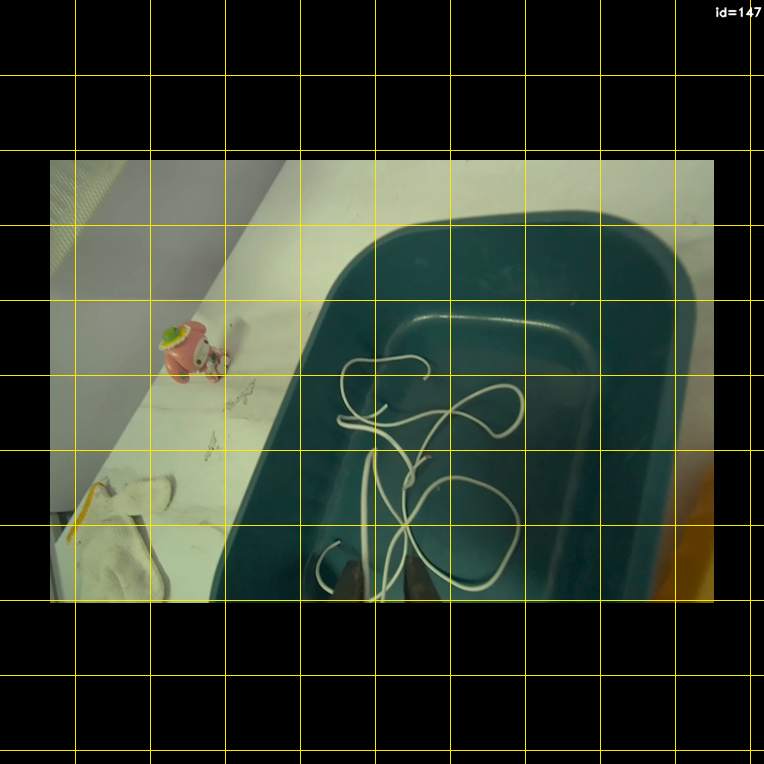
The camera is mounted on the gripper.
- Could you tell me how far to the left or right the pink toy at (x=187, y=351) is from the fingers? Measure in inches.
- left: 7.1 inches
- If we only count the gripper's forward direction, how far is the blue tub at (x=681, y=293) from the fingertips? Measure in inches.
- 1.5 inches
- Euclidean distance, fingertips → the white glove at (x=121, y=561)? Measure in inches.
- 12.5 inches
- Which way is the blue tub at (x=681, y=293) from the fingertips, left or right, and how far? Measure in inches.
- right: 4.0 inches
